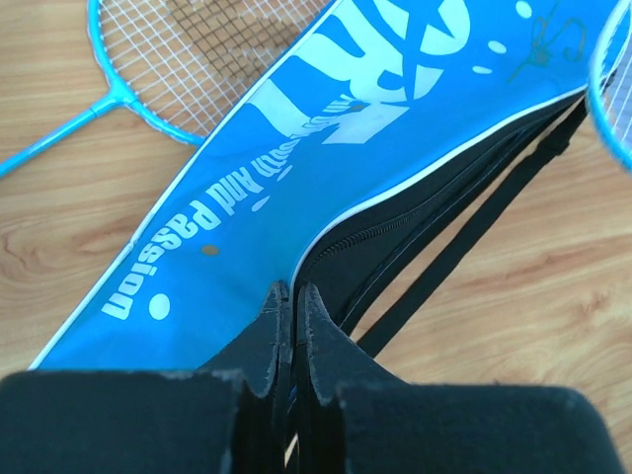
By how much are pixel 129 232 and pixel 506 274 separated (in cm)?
32.8

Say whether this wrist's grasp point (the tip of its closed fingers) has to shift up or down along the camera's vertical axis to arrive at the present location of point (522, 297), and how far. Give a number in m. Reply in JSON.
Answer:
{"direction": "down", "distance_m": 0.038}

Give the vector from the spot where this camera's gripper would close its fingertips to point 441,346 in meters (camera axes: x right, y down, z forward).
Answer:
(0.115, 0.075, 0.219)

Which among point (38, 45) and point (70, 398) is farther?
point (38, 45)

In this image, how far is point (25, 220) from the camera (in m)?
0.273

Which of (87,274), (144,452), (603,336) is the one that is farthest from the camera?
(603,336)

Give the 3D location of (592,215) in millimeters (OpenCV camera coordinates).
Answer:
(287, -22, 453)

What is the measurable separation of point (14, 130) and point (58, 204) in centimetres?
5.8

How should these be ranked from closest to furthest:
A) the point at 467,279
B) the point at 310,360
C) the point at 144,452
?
1. the point at 144,452
2. the point at 310,360
3. the point at 467,279

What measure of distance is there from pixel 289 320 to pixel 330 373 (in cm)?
3.5

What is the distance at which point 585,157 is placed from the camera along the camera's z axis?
461 mm

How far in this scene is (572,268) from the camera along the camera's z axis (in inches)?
17.02

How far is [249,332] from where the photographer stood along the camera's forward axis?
0.320ft

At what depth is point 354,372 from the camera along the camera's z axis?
7.7 centimetres

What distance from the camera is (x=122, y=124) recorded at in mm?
303

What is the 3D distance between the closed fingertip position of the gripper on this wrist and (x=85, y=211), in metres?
0.208

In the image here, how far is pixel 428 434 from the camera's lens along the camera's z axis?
0.031m

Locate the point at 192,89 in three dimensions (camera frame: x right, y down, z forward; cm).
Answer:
(-9.5, -11.3, 32.3)

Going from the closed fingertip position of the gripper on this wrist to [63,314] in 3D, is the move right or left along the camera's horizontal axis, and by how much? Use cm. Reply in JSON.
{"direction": "left", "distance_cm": 15.9}

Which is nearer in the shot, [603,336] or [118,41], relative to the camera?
[118,41]

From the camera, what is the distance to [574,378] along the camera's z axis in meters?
0.413

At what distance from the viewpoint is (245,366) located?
3.10 inches

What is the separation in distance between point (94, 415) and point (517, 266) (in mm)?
431

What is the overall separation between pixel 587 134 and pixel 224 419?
0.541 m

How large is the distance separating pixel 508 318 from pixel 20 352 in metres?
0.389

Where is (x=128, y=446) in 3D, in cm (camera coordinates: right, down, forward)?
(-1.3, 1.5, 2.9)

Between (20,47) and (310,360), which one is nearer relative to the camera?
(310,360)
